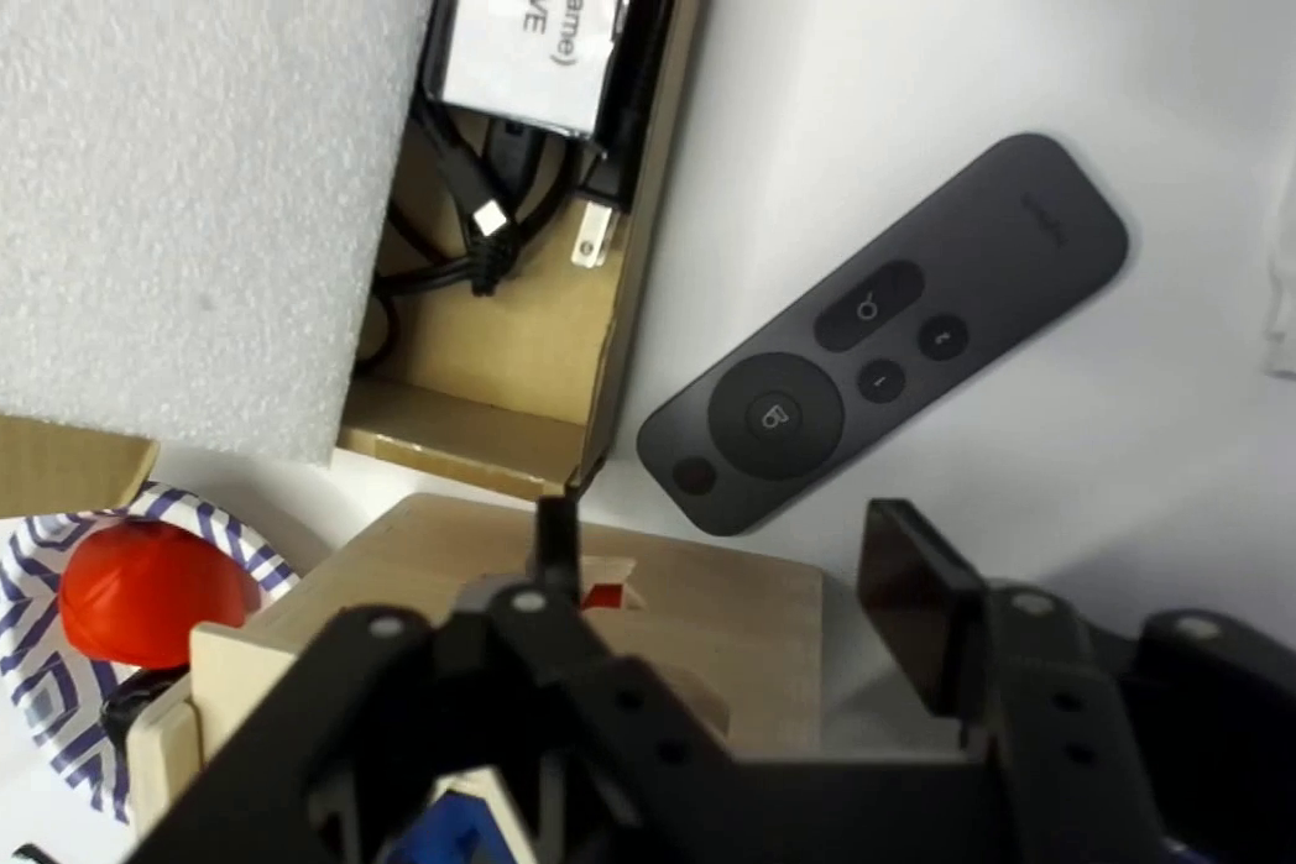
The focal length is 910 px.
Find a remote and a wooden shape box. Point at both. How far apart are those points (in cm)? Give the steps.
Remote: at (879, 334), depth ≈ 25.8 cm
Wooden shape box: at (743, 593), depth ≈ 26.3 cm
Difference in the image plane ≈ 8.4 cm
Depth difference = 26.3 - 25.8 = 0.5 cm
Distance = √(difference in the image plane² + depth difference²) = √(8.4² + 0.5²) = 8.4 cm
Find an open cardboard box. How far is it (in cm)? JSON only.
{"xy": [496, 434], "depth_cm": 28.1}
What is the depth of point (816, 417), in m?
0.269
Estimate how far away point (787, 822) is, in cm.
7.8
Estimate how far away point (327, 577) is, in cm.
25.3
